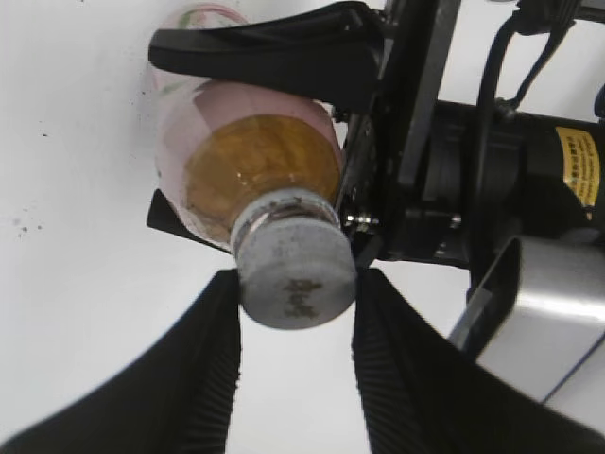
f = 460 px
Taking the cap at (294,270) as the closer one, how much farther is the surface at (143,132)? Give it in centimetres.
20.8 centimetres
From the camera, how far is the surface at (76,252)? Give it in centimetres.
34.8 centimetres
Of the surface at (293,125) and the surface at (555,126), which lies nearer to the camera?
the surface at (293,125)
